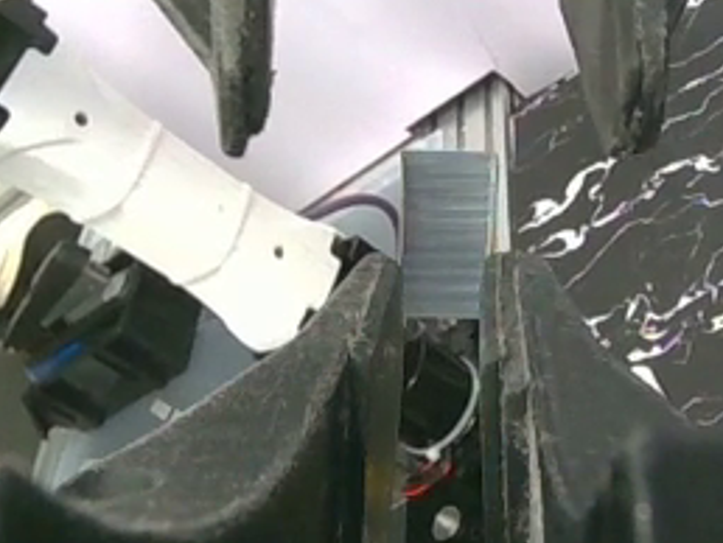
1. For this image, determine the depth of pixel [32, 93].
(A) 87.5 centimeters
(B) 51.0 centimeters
(B) 51.0 centimeters
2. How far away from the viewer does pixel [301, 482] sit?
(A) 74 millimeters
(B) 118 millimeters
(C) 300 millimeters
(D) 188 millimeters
(A) 74 millimeters
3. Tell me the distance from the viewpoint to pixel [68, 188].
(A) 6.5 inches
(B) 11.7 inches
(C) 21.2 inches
(C) 21.2 inches
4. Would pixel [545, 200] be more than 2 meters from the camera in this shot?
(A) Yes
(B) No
(B) No
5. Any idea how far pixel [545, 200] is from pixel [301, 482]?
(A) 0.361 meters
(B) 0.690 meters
(B) 0.690 meters
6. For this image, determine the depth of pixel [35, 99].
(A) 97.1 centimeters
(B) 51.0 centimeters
(B) 51.0 centimeters
